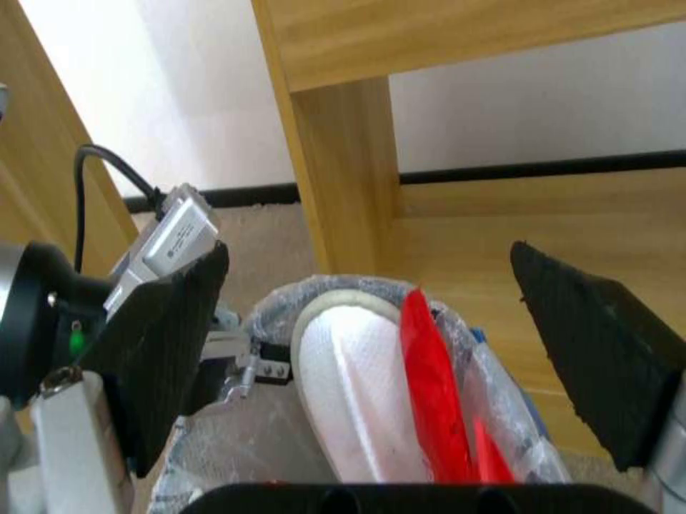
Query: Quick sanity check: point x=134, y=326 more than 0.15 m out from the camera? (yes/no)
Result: no
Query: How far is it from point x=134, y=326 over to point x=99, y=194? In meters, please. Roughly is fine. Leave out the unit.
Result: 0.86
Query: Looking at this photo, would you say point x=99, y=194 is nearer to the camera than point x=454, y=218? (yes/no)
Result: no
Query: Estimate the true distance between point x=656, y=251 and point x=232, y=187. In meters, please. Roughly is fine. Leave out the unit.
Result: 0.99
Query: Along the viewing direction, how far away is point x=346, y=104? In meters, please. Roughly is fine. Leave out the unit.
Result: 0.43
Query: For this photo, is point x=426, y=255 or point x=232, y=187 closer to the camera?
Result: point x=426, y=255
